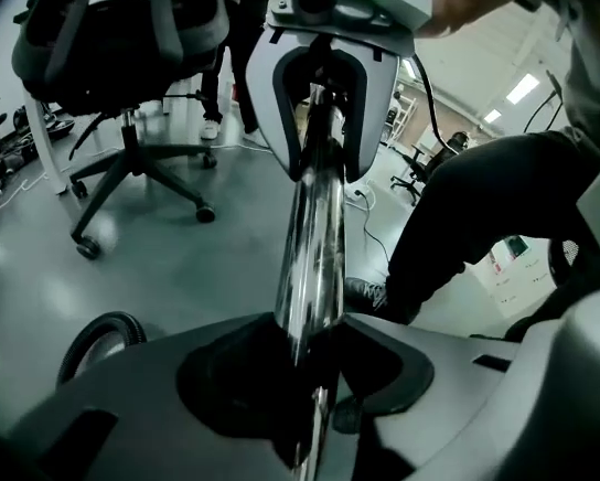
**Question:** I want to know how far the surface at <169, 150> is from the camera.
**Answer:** In camera coordinates, the surface at <169, 150> has a depth of 52.0 centimetres.

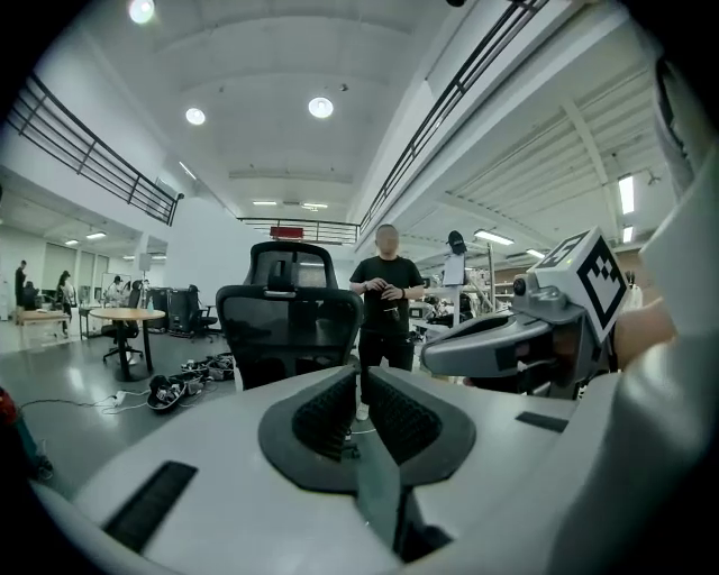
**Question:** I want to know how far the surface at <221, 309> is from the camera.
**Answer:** In camera coordinates, the surface at <221, 309> has a depth of 49.6 centimetres.

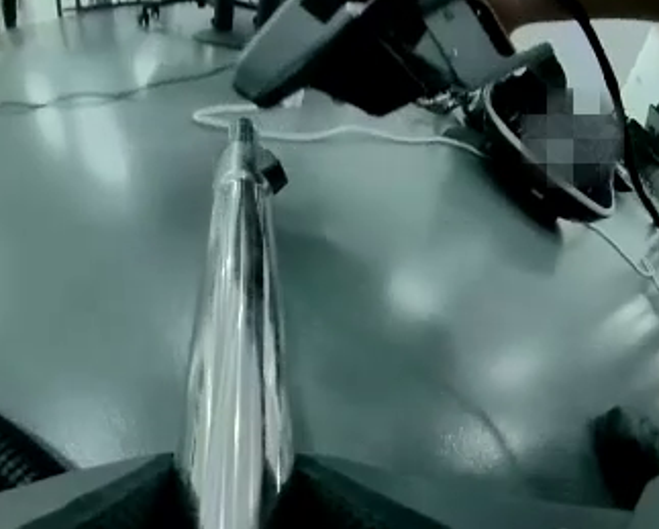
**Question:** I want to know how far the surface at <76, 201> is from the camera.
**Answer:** In camera coordinates, the surface at <76, 201> has a depth of 24.1 centimetres.

